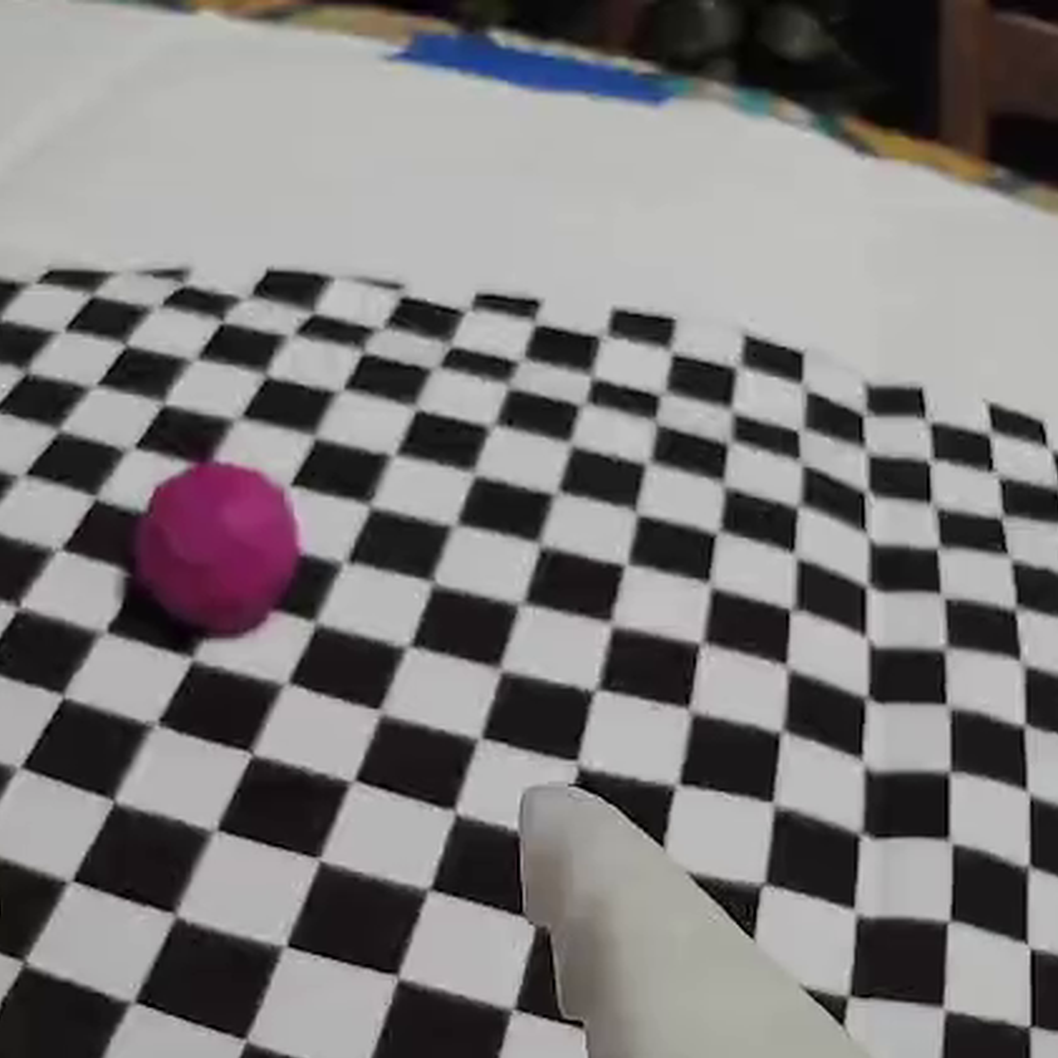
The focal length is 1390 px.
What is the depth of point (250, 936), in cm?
23.0
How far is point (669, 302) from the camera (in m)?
0.408
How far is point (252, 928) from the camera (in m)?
0.231
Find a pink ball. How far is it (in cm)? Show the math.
Location: (219, 544)
Endpoints: (175, 621), (258, 471)
Span in the image = √((258 − 175)² + (621 − 471)²) = 171 px
Real span ≈ 3.4 cm
Depth = focal length × real span / span in the image = 1390 × 3.4 / 171 = 27.6 cm
